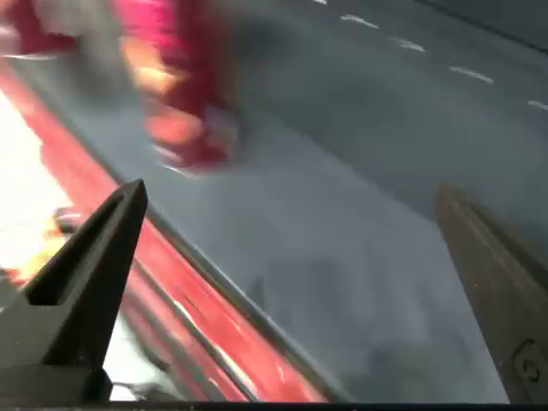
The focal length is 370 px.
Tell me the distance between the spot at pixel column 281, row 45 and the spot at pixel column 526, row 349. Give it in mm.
388 millimetres

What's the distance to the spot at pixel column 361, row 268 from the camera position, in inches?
10.2 inches

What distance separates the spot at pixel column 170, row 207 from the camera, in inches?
10.9 inches

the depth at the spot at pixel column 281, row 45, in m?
0.406 metres

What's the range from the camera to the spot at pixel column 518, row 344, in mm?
83 millimetres

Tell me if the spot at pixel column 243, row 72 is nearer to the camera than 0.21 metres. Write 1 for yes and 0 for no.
0

